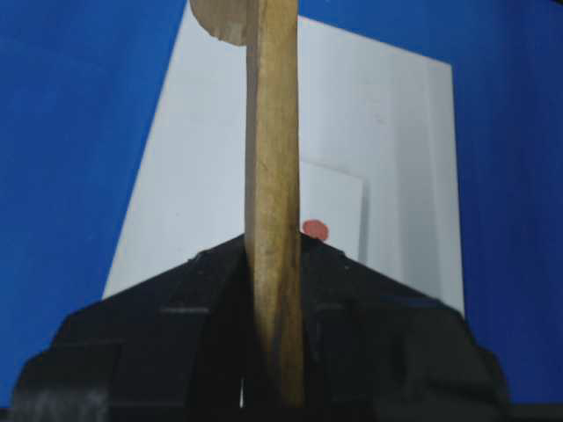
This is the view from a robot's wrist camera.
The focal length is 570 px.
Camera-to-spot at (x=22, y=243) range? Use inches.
12.2 inches
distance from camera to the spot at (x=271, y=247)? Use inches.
4.8 inches
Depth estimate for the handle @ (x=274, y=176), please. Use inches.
5.0 inches
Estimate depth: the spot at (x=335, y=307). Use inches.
3.1 inches
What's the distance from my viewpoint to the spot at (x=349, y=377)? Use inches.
2.6 inches
